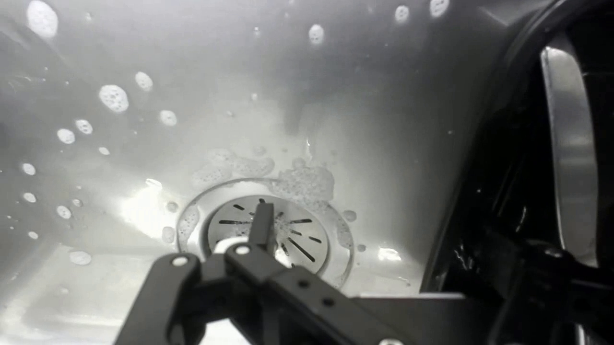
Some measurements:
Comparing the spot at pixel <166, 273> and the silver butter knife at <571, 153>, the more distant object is the silver butter knife at <571, 153>.
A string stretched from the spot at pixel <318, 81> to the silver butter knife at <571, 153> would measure 5.1in.
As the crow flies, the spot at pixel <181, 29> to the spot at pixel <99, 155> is 3.6in.
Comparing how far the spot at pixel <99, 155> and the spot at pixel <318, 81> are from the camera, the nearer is the spot at pixel <318, 81>.
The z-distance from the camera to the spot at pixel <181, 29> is 6.3in.
